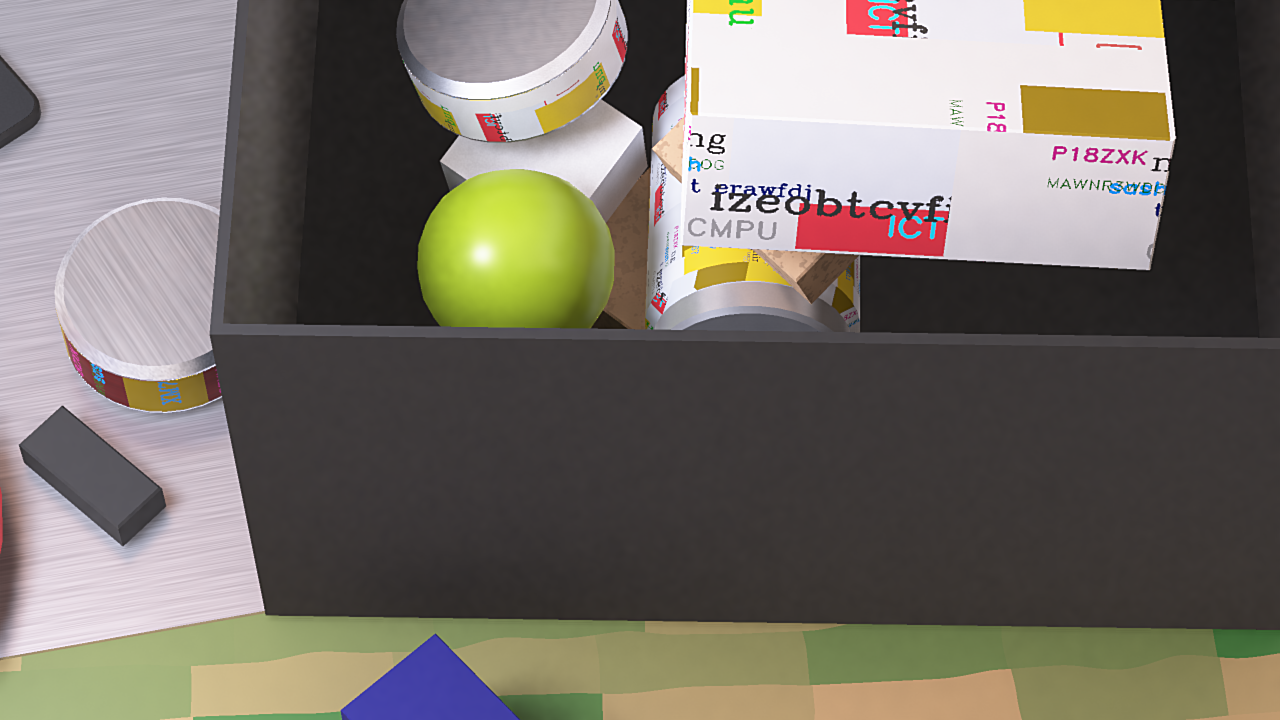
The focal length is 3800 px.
(1) What distance separates the can @ <143, 304> from the camera?
Solution: Approximately 1.5 m.
(2) Is pixel <1104, 447> in front of pixel <1175, 113>, as seen from the camera? Answer yes or no.
Solution: yes
(3) Looking at this photo, what's the depth of the block @ <92, 475>?
Solution: Around 1.5 m.
